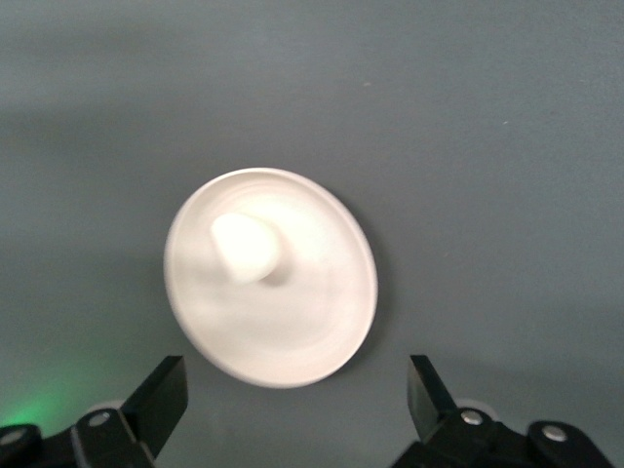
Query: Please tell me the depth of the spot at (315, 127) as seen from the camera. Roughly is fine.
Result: 0.32 m.
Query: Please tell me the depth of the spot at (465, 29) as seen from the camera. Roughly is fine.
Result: 0.28 m.
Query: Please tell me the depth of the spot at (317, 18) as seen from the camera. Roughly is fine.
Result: 0.30 m.
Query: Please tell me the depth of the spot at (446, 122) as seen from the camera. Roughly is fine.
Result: 0.29 m.
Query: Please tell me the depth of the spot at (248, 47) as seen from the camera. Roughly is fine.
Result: 0.32 m.
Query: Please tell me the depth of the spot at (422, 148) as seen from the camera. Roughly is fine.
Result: 0.30 m.
